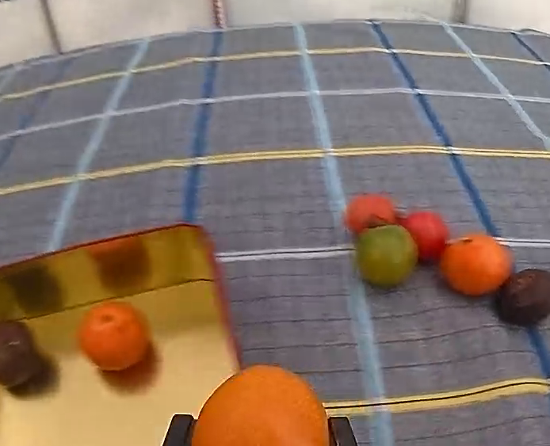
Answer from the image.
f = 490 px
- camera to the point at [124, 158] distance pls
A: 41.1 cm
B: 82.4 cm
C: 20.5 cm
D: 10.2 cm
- A
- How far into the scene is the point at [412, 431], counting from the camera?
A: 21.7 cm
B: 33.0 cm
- A
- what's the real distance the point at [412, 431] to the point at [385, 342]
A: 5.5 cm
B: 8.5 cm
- A
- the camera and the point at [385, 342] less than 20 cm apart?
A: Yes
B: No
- B
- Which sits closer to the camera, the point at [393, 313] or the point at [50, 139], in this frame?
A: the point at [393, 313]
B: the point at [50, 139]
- A
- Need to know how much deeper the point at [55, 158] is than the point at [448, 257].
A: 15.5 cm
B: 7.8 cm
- A
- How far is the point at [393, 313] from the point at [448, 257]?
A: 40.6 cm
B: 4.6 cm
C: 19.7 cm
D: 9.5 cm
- B
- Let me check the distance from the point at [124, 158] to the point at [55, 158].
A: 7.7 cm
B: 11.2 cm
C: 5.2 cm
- A
